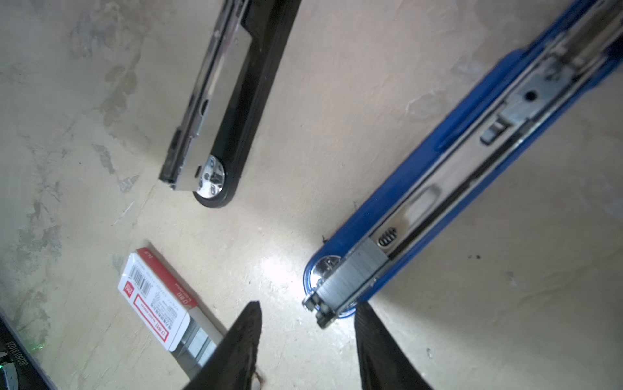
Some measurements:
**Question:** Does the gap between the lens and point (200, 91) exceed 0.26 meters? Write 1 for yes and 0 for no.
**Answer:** 0

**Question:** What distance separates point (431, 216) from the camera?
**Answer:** 9.2 centimeters

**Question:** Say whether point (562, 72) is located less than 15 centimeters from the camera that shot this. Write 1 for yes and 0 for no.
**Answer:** 1

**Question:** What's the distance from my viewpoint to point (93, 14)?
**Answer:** 21.3 centimeters

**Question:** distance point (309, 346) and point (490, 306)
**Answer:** 10.1 centimeters

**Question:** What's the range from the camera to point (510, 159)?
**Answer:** 9.3 centimeters

